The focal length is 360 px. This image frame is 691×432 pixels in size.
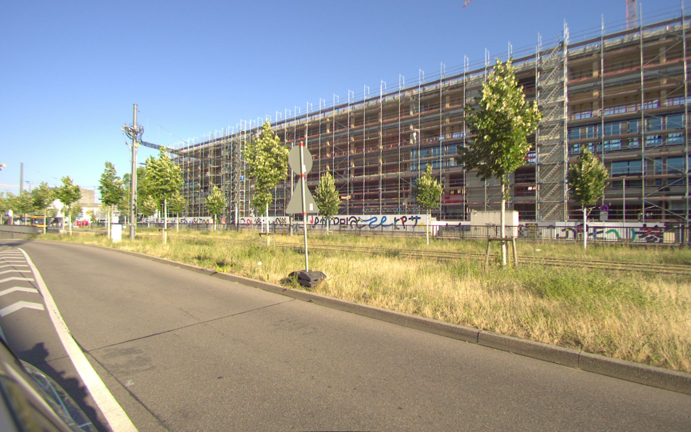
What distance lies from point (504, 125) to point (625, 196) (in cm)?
3452

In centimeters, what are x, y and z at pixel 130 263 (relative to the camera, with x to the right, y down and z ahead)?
(-719, 163, 1233)

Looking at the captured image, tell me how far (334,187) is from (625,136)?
2933cm

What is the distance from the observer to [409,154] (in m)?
54.4

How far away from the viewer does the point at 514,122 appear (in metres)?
8.58

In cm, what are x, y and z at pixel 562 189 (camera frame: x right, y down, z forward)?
(2424, -263, 3914)

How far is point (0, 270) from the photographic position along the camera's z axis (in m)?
10.9

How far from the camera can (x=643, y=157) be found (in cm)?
3434

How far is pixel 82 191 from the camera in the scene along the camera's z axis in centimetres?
3597

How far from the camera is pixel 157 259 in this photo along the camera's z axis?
1302 cm

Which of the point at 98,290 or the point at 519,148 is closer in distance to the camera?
the point at 98,290

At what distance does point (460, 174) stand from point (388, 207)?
35.0 ft

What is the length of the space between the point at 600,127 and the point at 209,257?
134ft

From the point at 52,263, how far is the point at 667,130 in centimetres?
4628

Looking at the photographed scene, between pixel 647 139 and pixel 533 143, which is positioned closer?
pixel 533 143

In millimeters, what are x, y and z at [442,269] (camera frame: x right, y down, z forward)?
(2735, 1413, 9617)

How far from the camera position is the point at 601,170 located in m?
20.5

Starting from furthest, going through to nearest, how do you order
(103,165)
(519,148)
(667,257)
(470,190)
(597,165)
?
(470,190) > (103,165) > (597,165) > (667,257) > (519,148)

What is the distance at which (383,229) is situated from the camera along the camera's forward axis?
4537 centimetres

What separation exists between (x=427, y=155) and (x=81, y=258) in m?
42.3

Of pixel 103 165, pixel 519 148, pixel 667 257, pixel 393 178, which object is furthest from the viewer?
pixel 393 178

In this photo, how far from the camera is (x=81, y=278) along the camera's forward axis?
29.5ft

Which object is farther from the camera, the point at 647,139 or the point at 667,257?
the point at 647,139
